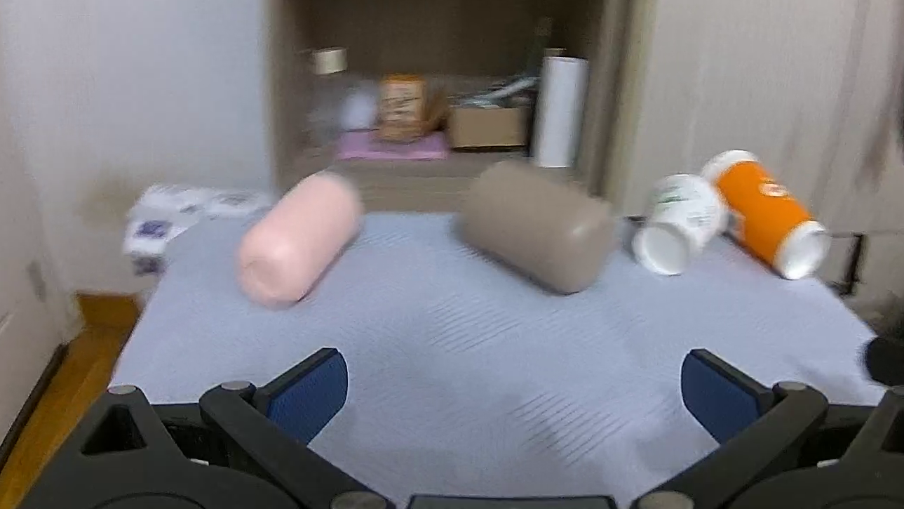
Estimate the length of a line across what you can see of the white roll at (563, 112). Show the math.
True span ≈ 6.9 cm
Opposite edges: (536, 109), (580, 115)
Span in the image = sqrt((580 - 536)^2 + (115 - 109)^2) = 44 px
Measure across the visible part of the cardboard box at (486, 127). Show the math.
True span ≈ 13.5 cm
Opposite edges: (447, 127), (529, 127)
Span in the image = 529 - 447 = 82 px
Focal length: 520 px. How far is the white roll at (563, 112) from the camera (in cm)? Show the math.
Distance = focal length * true span / span in the image = 520 * 6.9 / 44 = 81.5 cm
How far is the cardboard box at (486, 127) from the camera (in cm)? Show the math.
Distance = focal length * true span / span in the image = 520 * 13.5 / 82 = 85.6 cm
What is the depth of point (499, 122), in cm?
84.0
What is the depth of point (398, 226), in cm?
45.5
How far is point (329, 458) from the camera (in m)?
0.239
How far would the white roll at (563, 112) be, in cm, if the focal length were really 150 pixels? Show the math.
Distance = focal length * true span / span in the image = 150 * 6.9 / 44 = 23.5 cm
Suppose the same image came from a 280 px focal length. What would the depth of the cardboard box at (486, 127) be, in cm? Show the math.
Distance = focal length * true span / span in the image = 280 * 13.5 / 82 = 46.1 cm
